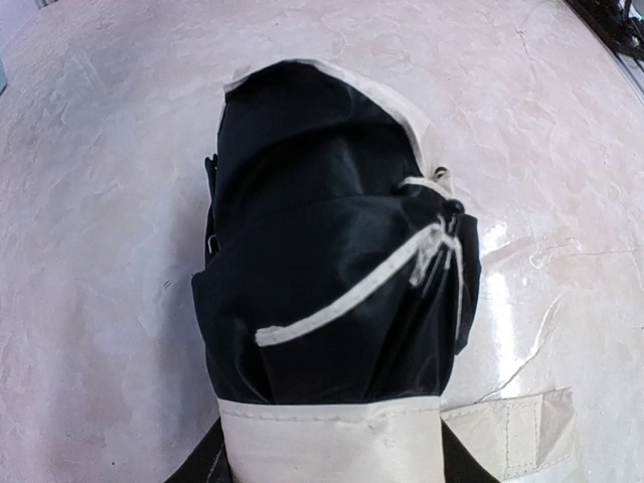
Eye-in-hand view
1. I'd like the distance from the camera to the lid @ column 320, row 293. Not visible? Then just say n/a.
n/a
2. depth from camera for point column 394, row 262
6.2 centimeters
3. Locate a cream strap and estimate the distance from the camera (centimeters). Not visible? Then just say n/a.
column 508, row 435, 10.6 centimeters
